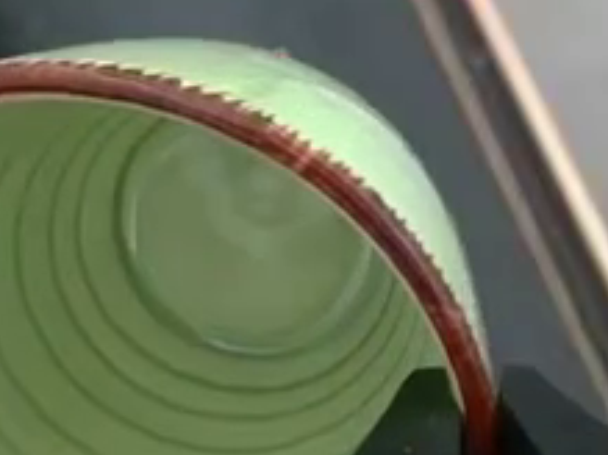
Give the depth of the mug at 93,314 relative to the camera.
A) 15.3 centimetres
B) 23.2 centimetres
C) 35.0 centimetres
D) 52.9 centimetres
A
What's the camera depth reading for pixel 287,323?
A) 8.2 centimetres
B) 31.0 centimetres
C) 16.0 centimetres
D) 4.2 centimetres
C
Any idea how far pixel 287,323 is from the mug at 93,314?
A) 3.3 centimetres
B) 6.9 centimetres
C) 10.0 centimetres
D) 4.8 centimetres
A
